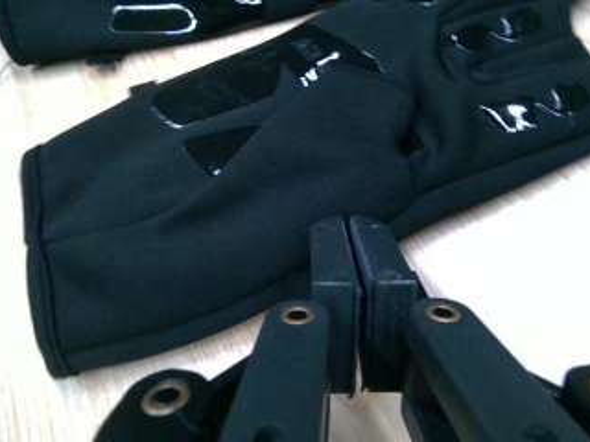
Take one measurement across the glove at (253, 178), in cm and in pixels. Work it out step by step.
True size ≈ 18.0 cm
Endpoints: (28, 273), (579, 42)
Apparent size = √((579 - 28)² + (273 - 42)²) = 597 px
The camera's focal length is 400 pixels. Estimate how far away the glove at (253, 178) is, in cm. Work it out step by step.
Depth = focal length · true size / apparent size = 400 · 18.0 / 597 = 12.1 cm
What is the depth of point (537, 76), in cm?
12.6
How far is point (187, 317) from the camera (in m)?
0.097
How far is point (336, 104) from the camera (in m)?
0.112
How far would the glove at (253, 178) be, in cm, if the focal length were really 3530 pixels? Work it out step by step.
Depth = focal length · true size / apparent size = 3530 · 18.0 / 597 = 106.4 cm
